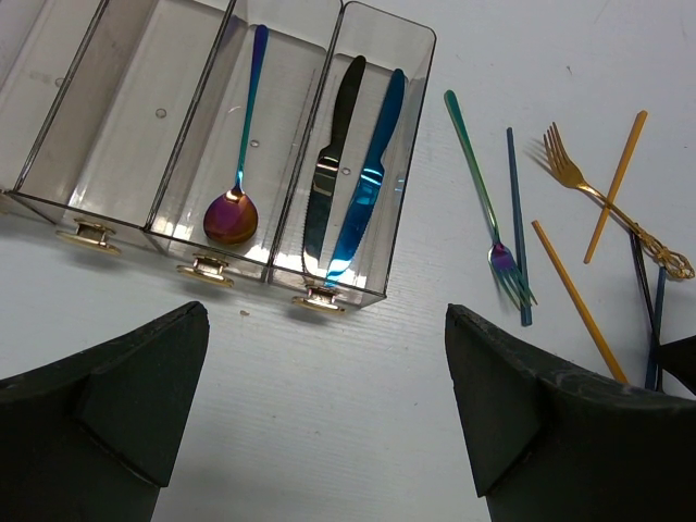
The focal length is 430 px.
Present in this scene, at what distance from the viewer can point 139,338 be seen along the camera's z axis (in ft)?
0.35

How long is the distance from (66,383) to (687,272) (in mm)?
513

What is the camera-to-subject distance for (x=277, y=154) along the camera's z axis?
355mm

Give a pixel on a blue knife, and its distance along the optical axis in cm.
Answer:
[370,163], 36.7 cm

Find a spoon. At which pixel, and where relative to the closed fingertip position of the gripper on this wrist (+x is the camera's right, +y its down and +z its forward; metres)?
[241, 163], offset (-0.074, -0.099, 0.197)

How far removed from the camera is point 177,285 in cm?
31.9

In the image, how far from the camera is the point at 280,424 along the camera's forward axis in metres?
0.31

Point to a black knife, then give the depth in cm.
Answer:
[332,152], 36.2 cm

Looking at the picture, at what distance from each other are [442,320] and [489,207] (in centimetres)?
11.3

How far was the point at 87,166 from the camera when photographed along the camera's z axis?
32.2 centimetres

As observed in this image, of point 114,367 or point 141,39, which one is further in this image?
point 141,39

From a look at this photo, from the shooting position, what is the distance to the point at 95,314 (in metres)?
0.30

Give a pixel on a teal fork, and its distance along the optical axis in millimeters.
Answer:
[479,185], 385 millimeters

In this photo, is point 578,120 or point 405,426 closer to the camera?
point 405,426

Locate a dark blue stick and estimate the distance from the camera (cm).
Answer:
(517, 216), 38.6 cm

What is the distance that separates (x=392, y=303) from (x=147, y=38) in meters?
0.30

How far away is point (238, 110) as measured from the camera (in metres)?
0.36

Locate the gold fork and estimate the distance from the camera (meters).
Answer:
[598, 190], 0.414 meters

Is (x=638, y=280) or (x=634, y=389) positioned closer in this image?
(x=634, y=389)

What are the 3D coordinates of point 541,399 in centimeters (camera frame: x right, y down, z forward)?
(3.6, 2.4, 7.6)

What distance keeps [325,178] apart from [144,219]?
14.6 centimetres

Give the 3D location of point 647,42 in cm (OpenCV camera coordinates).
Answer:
(34.1, -24.6, 46.8)

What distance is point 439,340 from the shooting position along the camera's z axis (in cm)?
35.0
